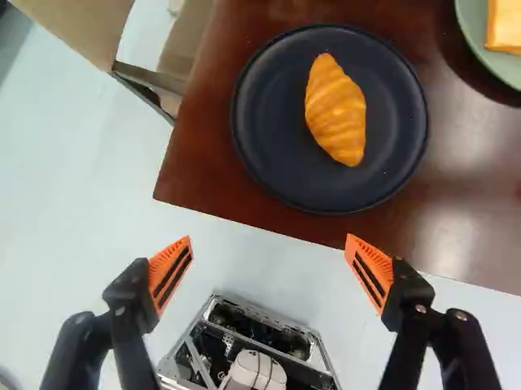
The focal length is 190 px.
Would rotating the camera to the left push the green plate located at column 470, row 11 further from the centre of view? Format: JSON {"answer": "yes"}
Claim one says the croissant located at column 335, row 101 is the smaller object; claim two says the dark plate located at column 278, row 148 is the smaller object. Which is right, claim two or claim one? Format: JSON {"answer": "claim one"}
